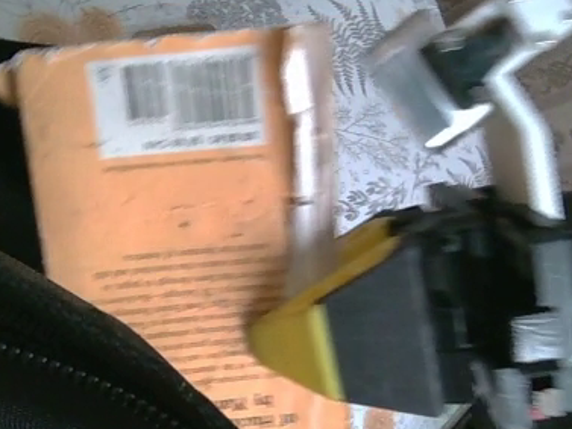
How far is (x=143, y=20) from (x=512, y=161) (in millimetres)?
338

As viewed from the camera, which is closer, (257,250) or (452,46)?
(452,46)

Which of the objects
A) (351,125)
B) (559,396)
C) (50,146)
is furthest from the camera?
(351,125)

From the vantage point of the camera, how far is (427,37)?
0.591ft

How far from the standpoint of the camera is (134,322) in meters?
0.206

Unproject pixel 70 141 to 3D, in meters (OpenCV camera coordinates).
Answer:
(-0.072, -0.024, 0.197)

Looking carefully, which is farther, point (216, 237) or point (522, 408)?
point (216, 237)

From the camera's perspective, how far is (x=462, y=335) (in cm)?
18.9

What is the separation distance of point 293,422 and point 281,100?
0.116 meters

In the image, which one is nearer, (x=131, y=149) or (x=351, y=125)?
(x=131, y=149)

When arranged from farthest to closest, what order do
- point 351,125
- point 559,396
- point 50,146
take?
point 351,125 → point 50,146 → point 559,396

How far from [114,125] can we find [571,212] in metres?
0.152

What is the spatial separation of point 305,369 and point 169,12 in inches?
13.95

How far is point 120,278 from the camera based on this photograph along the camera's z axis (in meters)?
0.204

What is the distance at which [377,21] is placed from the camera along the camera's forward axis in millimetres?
636

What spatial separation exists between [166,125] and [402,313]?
0.098 meters

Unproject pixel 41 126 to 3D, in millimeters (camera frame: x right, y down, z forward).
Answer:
(-81, -29, 196)

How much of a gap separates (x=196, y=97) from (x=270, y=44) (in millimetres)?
29

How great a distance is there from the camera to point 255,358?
0.213 meters

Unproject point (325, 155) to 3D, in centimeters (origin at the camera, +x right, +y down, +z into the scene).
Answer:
(1.3, -1.9, 20.1)

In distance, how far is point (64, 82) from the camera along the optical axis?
194 millimetres

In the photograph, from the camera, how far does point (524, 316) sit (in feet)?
0.557

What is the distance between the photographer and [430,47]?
0.591 feet
